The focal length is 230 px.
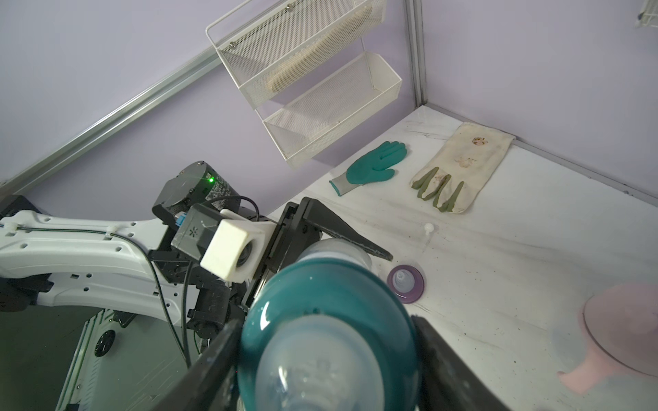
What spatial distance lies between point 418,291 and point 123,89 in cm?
68.6

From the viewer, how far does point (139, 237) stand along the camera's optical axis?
27.6 cm

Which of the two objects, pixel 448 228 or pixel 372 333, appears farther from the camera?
pixel 448 228

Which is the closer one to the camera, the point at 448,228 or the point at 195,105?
the point at 448,228

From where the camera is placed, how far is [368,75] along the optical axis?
0.63 metres

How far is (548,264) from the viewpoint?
38.1cm

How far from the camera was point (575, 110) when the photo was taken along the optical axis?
1.399 feet

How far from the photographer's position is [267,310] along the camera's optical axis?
0.08 meters

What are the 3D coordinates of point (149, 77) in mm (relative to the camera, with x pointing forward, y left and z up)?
(473, 361, 236)

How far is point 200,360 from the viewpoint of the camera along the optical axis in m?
0.07

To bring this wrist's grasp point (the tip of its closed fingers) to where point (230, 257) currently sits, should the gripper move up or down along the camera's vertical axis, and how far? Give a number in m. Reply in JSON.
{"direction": "up", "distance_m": 0.019}

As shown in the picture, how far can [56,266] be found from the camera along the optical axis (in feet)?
0.89

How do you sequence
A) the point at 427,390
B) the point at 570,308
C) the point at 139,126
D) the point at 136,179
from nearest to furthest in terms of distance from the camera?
1. the point at 427,390
2. the point at 570,308
3. the point at 139,126
4. the point at 136,179

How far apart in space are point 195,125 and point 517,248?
2.332ft

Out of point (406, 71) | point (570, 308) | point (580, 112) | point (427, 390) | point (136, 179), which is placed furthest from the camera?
point (406, 71)

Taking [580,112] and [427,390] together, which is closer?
[427,390]

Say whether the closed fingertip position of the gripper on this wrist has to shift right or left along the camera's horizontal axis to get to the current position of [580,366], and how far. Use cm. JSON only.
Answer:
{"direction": "right", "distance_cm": 26.3}

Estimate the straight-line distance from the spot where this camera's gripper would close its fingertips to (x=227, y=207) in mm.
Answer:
177

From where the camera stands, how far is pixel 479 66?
0.55 meters

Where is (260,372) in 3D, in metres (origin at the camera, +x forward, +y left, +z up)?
(0.072, 0.020, -0.050)

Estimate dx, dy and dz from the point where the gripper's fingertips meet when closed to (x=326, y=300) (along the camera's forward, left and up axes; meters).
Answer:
(-0.021, 0.000, 0.021)

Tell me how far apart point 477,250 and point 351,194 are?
1.034 feet

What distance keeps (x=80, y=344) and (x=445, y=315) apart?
1041 millimetres

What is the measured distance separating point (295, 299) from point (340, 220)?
131mm

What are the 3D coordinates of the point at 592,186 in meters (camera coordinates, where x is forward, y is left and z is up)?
(0.422, -0.490, 0.025)

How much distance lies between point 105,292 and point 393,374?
0.46m

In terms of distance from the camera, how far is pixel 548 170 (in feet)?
1.54
